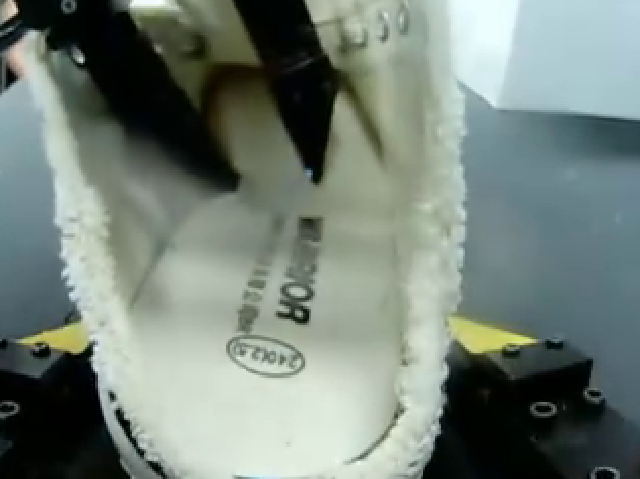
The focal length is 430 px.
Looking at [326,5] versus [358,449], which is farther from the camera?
[326,5]

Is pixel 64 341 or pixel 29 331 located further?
pixel 29 331

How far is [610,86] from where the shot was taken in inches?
12.42

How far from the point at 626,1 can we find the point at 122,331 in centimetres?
41.7

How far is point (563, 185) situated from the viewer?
0.725 ft

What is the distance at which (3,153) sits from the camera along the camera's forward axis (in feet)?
0.632

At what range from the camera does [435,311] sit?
8.2 centimetres

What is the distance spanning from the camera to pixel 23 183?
17.4 centimetres

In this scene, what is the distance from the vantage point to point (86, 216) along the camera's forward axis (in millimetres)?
83

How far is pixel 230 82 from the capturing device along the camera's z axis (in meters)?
0.150

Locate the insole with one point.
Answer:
(261, 319)

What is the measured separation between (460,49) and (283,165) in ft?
0.922

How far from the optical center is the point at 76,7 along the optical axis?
0.092m

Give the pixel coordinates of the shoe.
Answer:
[411, 216]

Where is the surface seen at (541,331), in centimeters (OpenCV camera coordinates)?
(7.9, 3.5, 13.7)

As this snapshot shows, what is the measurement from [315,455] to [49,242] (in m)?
0.133

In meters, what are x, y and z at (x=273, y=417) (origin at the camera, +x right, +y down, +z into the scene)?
(-0.008, 0.036, 0.080)

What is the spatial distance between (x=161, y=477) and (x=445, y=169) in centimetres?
8.2
